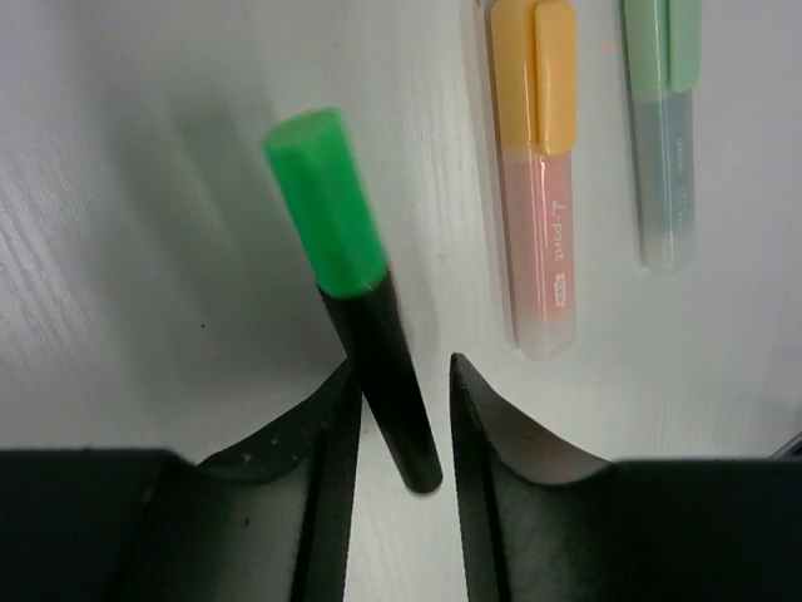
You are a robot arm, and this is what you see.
Prompt: Which way does the bright green cap at (307, 151) have to go in the picture to reach the orange pen at (533, 31)? Up or down?
Response: up

Prompt: To open up space between the gripper and the bright green cap at (307, 151), which way should the gripper move sideways?
Response: right

Prompt: camera-relative depth of the orange pen at (533, 31) versus the bright green cap at (307, 151): farther or closer?
Response: farther

